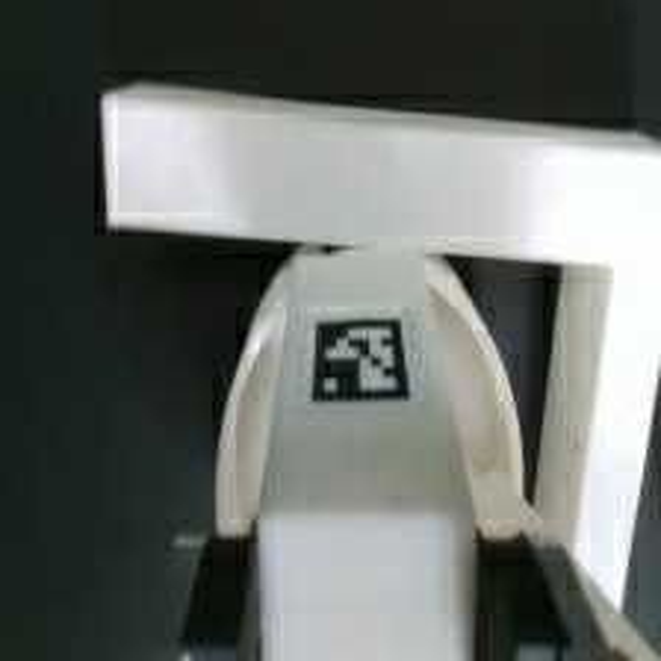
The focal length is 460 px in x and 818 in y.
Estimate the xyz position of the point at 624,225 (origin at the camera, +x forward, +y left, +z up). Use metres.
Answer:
(0.142, -0.088, 0.017)

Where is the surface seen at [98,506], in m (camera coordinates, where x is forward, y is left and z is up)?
(0.186, 0.094, -0.041)

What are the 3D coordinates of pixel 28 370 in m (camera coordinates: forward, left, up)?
(0.175, 0.115, -0.010)

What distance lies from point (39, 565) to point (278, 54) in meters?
0.151

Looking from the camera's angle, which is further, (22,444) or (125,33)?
(22,444)

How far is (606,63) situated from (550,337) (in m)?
0.058

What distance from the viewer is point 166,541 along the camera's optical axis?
19.0 centimetres

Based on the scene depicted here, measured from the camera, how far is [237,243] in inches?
6.64

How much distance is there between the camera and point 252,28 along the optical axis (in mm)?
156

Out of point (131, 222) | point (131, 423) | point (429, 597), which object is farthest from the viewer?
point (131, 423)

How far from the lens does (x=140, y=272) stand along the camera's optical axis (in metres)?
0.170

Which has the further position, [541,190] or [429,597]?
[541,190]

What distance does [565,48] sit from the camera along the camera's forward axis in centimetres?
16.0

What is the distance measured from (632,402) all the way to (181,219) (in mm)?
147

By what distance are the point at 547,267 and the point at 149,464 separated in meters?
0.159

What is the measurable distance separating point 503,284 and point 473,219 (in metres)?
0.044

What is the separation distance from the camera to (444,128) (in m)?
0.133

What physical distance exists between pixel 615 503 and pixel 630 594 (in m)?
0.062

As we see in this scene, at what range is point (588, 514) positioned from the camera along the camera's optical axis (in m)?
0.161

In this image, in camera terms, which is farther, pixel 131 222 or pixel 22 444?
pixel 22 444

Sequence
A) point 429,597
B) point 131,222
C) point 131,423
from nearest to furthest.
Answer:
point 429,597, point 131,222, point 131,423

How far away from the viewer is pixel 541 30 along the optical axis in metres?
0.159

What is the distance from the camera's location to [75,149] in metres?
0.161
